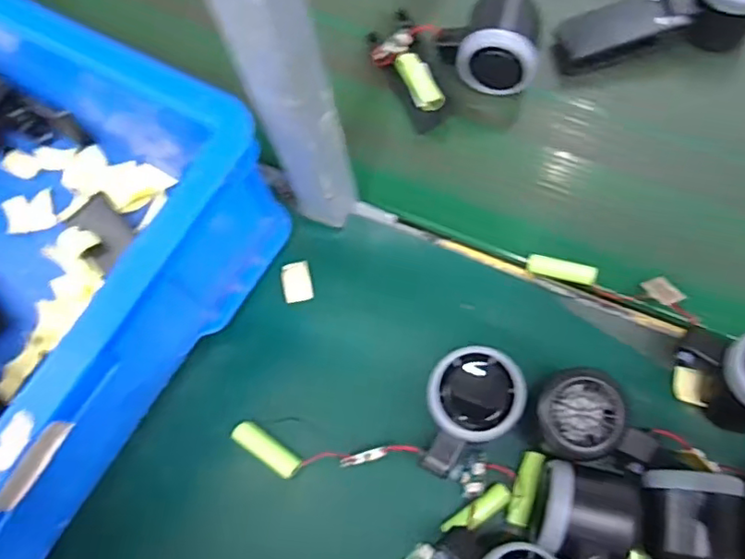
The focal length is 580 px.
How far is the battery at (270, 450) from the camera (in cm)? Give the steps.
Edge pixels: (235, 426), (296, 472)
Real size ≈ 5.2 cm
Size in the image = √((296 - 235)² + (472 - 426)²) = 76 px
Distance from the camera = focal length · real size / size in the image = 580 · 5.2 / 76 = 39.7 cm
